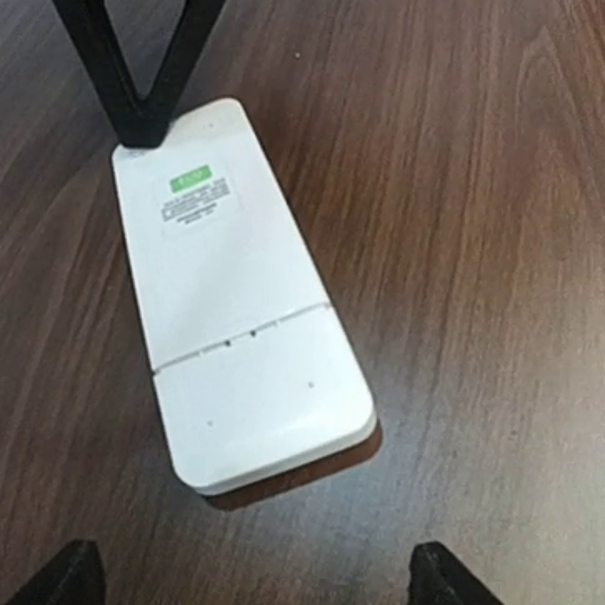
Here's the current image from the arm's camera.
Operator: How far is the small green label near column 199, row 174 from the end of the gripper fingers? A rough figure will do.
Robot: 13 centimetres.
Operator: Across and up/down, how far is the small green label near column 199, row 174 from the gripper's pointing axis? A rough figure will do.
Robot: 2 centimetres left, 4 centimetres up.
